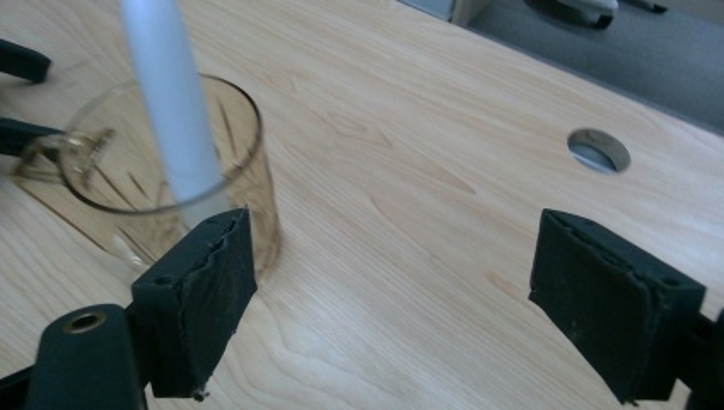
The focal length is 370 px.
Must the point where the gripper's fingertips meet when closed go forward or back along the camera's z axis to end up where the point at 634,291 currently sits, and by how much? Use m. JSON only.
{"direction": "back", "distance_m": 0.047}

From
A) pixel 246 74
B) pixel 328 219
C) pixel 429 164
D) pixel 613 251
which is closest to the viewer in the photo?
pixel 613 251

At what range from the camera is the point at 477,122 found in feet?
1.000

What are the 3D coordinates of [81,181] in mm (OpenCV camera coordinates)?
(-116, -10, 153)

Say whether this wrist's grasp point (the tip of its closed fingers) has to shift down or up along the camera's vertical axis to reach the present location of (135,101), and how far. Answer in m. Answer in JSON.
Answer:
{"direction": "up", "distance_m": 0.055}

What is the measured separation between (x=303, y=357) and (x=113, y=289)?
0.385 ft

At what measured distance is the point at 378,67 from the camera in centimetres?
33.7

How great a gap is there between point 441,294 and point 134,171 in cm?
18.1

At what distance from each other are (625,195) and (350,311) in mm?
222

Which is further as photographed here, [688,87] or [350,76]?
[688,87]

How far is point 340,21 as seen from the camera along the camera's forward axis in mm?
375

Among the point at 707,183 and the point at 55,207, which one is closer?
the point at 55,207

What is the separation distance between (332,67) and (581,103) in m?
0.224

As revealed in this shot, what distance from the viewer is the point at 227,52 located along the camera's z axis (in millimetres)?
336

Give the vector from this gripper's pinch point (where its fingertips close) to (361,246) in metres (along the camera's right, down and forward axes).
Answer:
(-0.009, 0.018, 0.125)

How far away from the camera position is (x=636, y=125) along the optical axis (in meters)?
0.315

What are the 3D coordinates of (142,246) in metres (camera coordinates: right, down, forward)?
(-0.084, 0.016, 0.142)

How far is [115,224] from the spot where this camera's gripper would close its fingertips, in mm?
96

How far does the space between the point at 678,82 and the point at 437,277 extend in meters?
1.570

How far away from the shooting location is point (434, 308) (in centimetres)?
21.8

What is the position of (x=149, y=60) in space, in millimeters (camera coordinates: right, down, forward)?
(-82, -56, 142)

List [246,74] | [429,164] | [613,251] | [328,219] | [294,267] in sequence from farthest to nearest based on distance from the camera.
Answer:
1. [246,74]
2. [429,164]
3. [328,219]
4. [294,267]
5. [613,251]

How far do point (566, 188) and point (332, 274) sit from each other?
18.4 centimetres

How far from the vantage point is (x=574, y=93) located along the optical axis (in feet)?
1.096

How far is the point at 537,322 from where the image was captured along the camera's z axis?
0.216 meters

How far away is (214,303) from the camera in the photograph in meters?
0.076

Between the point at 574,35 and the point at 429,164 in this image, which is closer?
the point at 429,164
